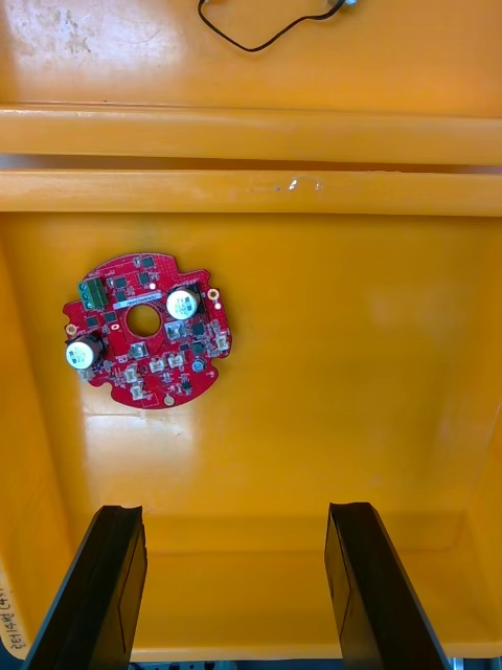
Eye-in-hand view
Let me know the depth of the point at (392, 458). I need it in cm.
I'd say 28.5 cm.

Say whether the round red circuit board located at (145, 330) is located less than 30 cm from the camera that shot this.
yes

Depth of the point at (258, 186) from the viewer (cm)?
Close to 14.8 cm.

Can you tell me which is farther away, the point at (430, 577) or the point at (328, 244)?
the point at (430, 577)

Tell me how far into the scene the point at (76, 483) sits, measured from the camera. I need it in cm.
Estimated at 29.1 cm.

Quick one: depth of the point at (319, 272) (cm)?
The point at (319, 272) sits about 23.0 cm away.

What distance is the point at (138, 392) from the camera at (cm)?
Maybe 24.0 cm.

